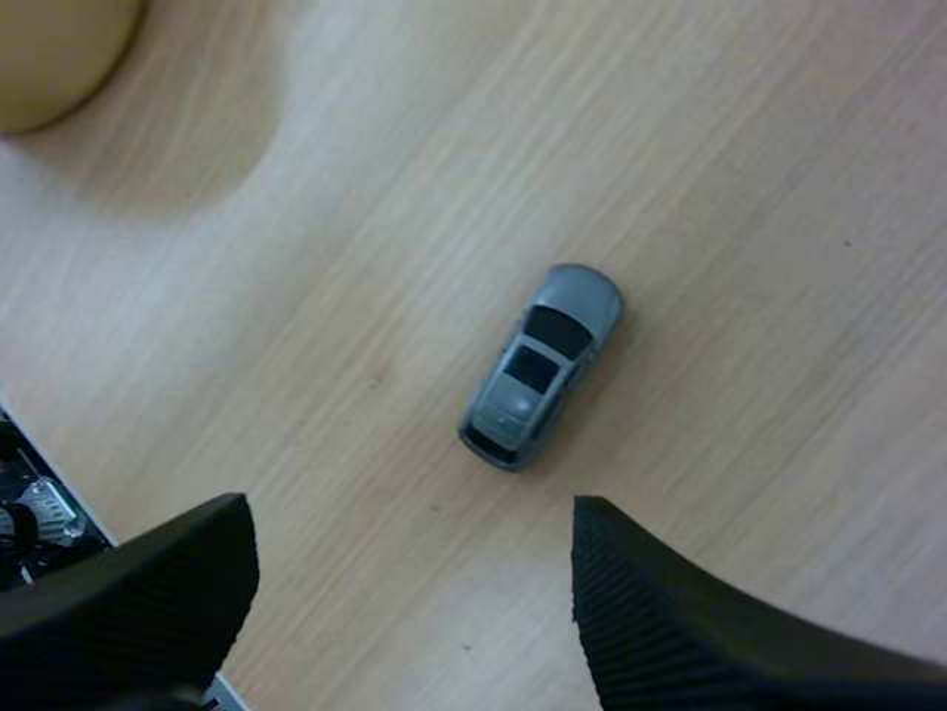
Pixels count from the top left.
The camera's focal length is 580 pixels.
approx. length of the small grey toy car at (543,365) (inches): 2.6
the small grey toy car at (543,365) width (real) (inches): 1.0
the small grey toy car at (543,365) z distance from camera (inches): 6.6
